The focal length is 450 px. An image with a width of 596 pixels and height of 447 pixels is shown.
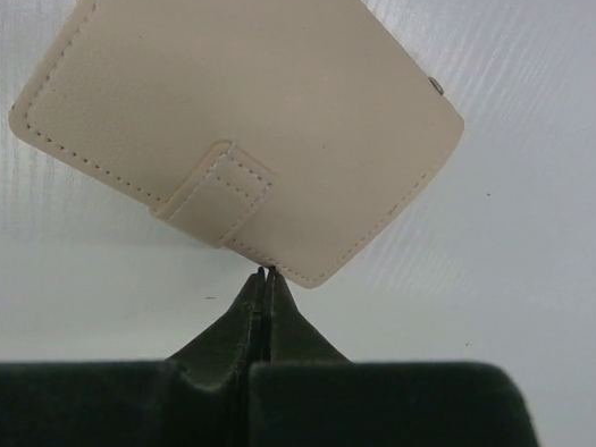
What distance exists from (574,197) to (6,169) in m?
0.22

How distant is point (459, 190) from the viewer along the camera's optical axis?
176 millimetres

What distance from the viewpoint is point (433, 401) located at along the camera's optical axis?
32mm

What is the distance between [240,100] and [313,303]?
98mm

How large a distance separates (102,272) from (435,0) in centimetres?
14.2

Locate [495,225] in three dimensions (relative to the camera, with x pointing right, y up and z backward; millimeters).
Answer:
(84, -1, -190)

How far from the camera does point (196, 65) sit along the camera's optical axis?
111 mm

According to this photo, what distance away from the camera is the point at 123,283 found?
6.28 inches

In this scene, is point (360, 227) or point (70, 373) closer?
point (70, 373)

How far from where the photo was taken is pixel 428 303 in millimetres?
204

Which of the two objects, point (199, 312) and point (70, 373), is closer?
point (70, 373)

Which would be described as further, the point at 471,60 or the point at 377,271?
the point at 377,271

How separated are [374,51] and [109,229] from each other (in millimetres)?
101

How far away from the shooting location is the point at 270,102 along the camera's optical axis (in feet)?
0.40

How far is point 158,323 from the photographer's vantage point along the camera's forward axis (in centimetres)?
17.2

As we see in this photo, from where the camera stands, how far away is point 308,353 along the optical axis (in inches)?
3.20

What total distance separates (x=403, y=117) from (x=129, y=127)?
79mm

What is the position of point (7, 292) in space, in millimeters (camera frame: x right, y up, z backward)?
(-100, -24, -150)

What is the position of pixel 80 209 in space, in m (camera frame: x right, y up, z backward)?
(-0.071, 0.005, -0.142)

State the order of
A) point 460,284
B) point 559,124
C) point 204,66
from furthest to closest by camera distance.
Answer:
point 460,284
point 559,124
point 204,66

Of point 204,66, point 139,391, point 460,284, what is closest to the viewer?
point 139,391

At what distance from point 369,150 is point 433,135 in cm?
2.3

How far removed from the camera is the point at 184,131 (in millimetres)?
118
